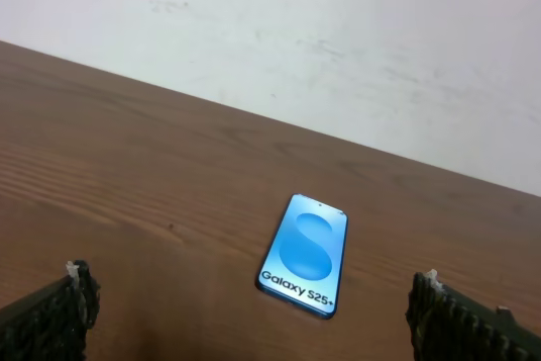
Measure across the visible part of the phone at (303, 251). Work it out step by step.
Actual size ~ 7.3 cm
Opposite edges: (274, 238), (341, 268)
Size in pixels = sqrt((341 - 274)**2 + (268 - 238)**2) = 73 px
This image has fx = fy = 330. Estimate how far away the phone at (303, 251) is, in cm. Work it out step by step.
Depth = focal length * actual size / size in pixels = 330 * 7.3 / 73 = 33.0 cm
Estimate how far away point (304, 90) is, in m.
0.58
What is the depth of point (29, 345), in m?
0.07
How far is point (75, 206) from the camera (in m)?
0.31
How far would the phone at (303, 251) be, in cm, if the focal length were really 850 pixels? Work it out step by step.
Depth = focal length * actual size / size in pixels = 850 * 7.3 / 73 = 85.0 cm
